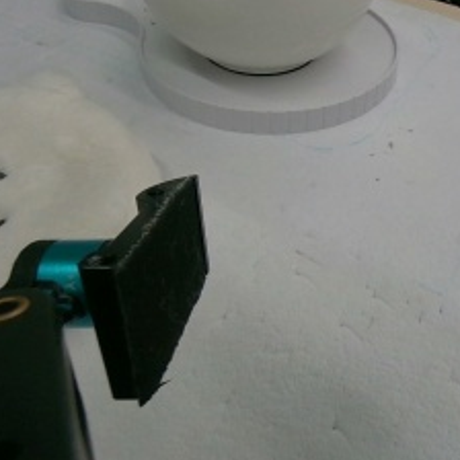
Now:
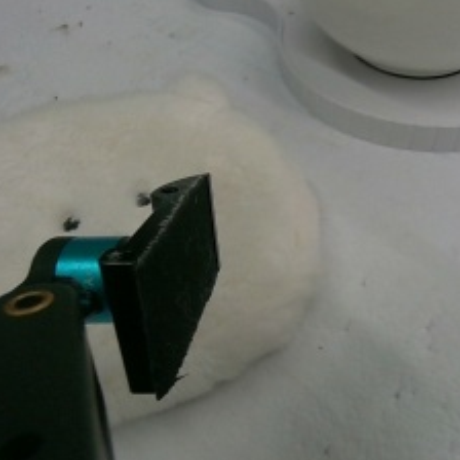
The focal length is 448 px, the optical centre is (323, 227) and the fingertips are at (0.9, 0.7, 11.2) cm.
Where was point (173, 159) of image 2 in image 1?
[27, 141]
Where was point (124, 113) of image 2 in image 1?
out of view
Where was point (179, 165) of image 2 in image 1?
[33, 146]
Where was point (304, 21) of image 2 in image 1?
[162, 30]
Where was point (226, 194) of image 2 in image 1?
[76, 168]
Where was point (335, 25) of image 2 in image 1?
[183, 32]
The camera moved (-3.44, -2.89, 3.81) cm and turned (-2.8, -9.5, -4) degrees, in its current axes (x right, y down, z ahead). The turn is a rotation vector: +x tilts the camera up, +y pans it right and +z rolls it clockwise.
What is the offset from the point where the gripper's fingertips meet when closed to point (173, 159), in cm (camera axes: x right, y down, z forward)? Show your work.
Same point in image 1: (27, 141)
Lens distortion: small
With the camera's turn undone = (27, 141) rotated by (2.8, 9.5, 4) degrees = (128, 110)
Parallax in y = 110 - 159 = -49 px
Pixels from centre = 110 - 227 = -117 px
Depth = (focal length × move down - pixels from centre × move ahead) / parallax = (448 × (-2.89) - (-117) × 3.81) / (-49) = (-1294.72 - (-445.77)) / (-49) = -848.95 / (-49) = 17.3 cm
Right of the camera = (x - centre x) × depth / focal length = (173 - 323) × 17.3 / 448 = -5.8 cm
Down from the camera = (y - centre y) × depth / focal length = (159 - 227) × 17.3 / 448 = -2.6 cm
Offset = (right, down, depth) - fingertips = (-5.8, -2.6, 17.3) - (0.9, 0.7, 11.2) = (-6.7, -3.3, 6.1) cm
Is that point where the fingertips would close? no
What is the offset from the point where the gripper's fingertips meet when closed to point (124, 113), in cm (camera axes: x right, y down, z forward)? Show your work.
Same point in image 1: out of view, so can't triangulate
Estimated depth ≈ 17.5 cm
Right of the camera = (x - centre x) × depth / focal length = (124 - 323) × 17.5 / 448 = -7.8 cm
Down from the camera = (y - centre y) × depth / focal length = (113 - 227) × 17.5 / 448 = -4.5 cm
Offset = (right, down, depth) - fingertips = (-7.8, -4.5, 17.5) - (0.9, 0.7, 11.2) = (-8.7, -5.2, 6.3) cm
Is that point where the fingertips would close? no
